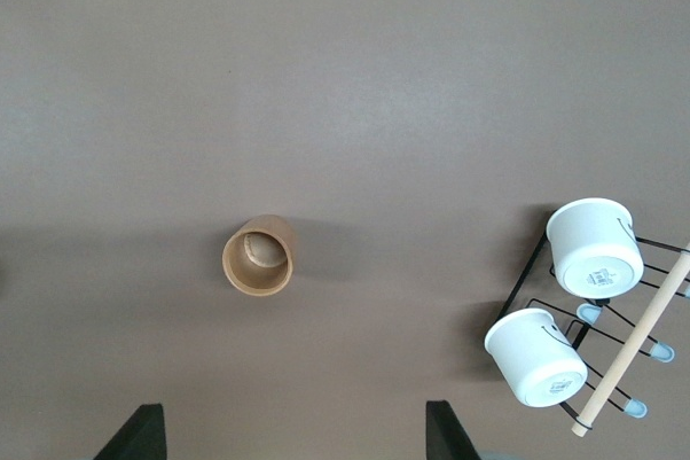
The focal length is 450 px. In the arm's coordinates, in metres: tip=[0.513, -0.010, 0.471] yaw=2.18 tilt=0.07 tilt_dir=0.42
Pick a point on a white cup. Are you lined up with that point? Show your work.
White cup: at (596, 259)
Spot straight below the gripper: (319, 227)
Gap right in the image ≈ 0.307 m
Gap up in the image ≈ -0.018 m
Image right, in the arm's axes = (cos(yaw), sin(yaw)) = (cos(2.18), sin(2.18)) = (-0.572, 0.820)
Image up, in the arm's axes = (-sin(yaw), cos(yaw)) = (-0.820, -0.572)
Move = gap right × image right + gap up × image up = 0.307 × (-0.572, 0.820) + (-0.018) × (-0.820, -0.572) = (-0.161, 0.262) m
New position = tip + move = (0.513, -0.010) + (-0.161, 0.262) = (0.352, 0.252) m
Length of the move = √((-0.161)² + 0.262²) = 0.308 m
Lined up (within 0.02 m)? 0.308 ≥ 0.02, so no
